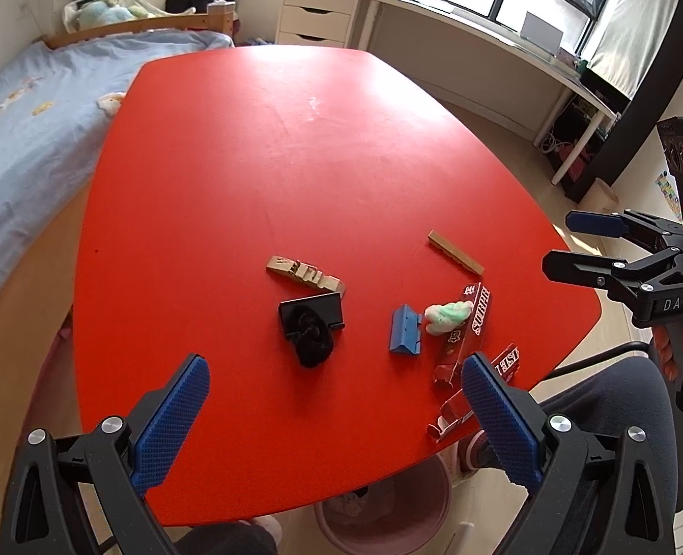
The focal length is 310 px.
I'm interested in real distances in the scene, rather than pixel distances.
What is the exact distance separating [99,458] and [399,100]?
0.545 meters

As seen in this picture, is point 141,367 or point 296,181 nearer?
point 141,367

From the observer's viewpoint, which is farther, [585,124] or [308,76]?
[585,124]

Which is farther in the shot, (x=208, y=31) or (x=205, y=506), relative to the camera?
(x=208, y=31)

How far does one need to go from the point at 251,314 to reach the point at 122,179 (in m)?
0.203

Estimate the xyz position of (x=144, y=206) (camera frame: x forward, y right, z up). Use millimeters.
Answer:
(233, -174, 62)

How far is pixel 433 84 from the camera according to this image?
1665 mm

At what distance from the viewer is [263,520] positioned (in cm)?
42.1

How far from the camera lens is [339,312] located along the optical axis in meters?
0.205

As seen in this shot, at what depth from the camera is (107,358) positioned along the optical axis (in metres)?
0.160

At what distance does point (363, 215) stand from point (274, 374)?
160mm

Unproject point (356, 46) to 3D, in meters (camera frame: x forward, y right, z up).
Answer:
(1.190, 0.074, 1.095)

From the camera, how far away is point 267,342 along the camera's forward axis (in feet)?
0.637

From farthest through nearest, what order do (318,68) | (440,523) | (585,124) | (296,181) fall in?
(585,124), (318,68), (440,523), (296,181)

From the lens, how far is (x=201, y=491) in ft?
0.437

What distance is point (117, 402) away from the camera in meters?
0.147

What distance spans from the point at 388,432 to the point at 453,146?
0.379 metres

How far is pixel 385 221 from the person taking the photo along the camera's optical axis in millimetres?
278

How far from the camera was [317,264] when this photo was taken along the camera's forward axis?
0.236 metres

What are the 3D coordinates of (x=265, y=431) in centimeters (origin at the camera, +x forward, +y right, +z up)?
(16.3, -4.4, -8.9)

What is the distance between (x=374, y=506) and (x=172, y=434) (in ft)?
1.936

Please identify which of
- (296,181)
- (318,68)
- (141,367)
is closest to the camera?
(141,367)

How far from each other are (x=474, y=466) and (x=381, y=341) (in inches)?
18.79
